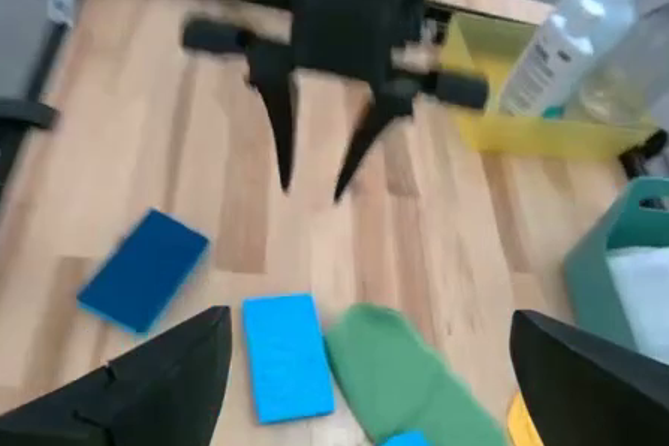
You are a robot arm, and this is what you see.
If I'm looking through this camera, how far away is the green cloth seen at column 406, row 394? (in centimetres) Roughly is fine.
About 43 centimetres.
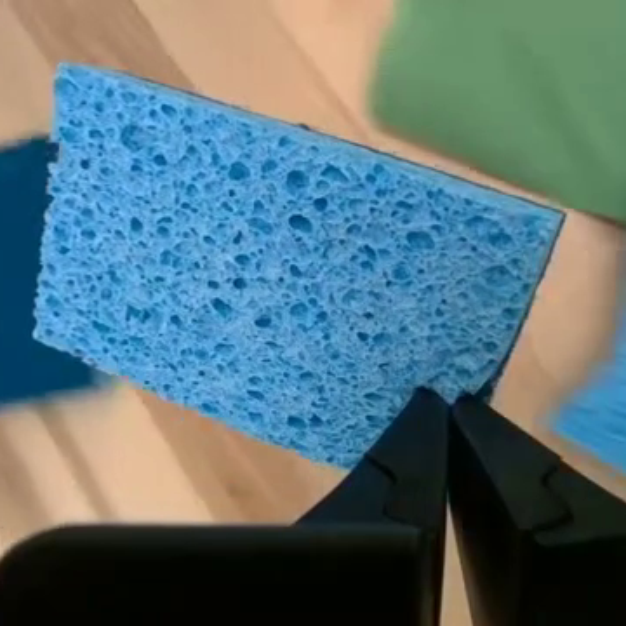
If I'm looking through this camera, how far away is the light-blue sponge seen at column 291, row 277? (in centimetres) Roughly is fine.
About 11 centimetres.
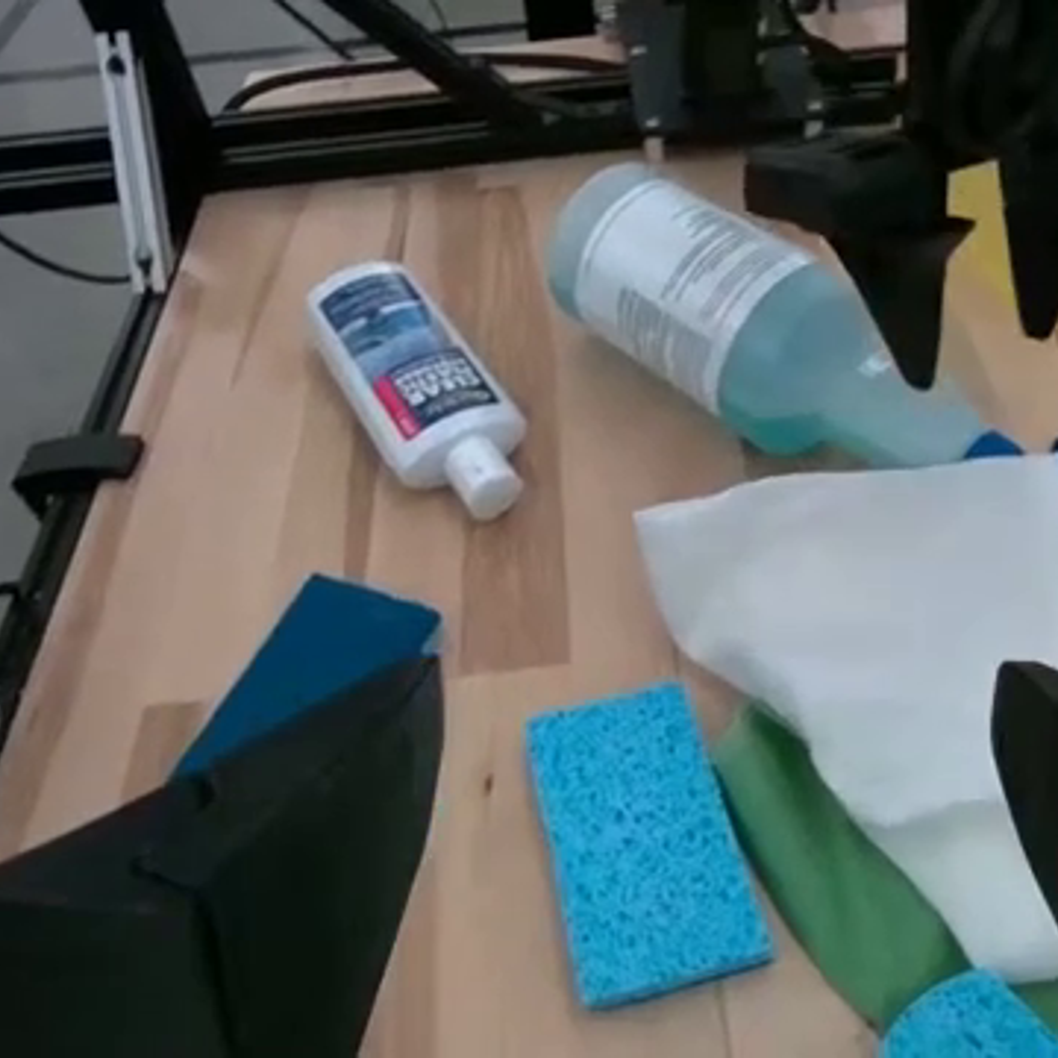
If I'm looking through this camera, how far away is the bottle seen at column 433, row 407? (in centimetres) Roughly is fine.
About 45 centimetres.
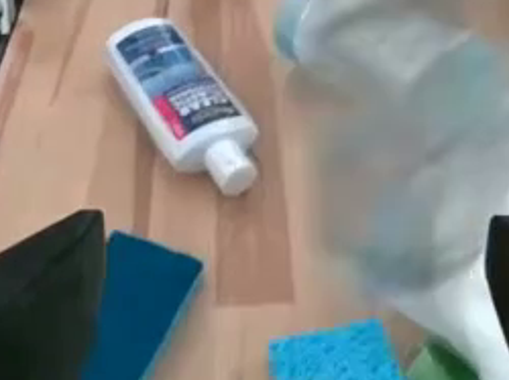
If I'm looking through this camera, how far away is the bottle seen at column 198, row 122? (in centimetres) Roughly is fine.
About 45 centimetres.
